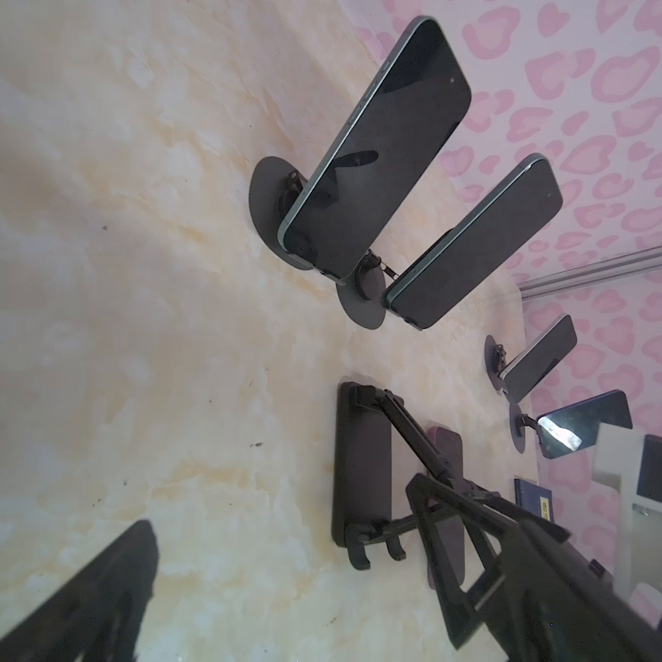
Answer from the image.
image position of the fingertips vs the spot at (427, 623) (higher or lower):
Higher.
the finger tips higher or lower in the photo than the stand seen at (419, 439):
Lower.
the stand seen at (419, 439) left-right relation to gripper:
Right.
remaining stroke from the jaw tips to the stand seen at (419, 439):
5.8 inches.
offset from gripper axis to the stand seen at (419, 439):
2.7 inches right and 4.0 inches down.
